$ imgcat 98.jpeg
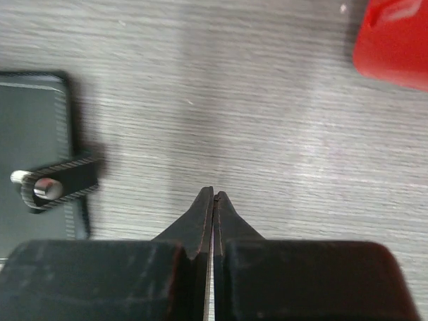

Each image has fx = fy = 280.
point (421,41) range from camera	8.3 cm.
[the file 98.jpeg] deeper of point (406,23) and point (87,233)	Point (87,233).
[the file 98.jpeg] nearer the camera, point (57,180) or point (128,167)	Point (57,180).
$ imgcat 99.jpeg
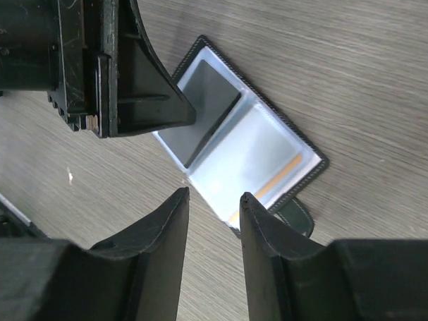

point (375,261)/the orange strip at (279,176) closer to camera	Point (375,261).
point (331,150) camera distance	21.0 cm.
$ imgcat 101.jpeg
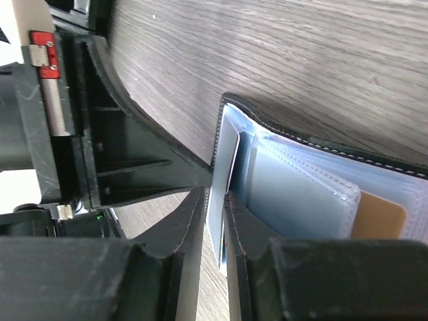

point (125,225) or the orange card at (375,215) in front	The orange card at (375,215).
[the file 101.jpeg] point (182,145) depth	18.9 cm.
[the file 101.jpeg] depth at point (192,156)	19.2 cm.
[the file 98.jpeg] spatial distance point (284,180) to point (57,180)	12.2 cm.
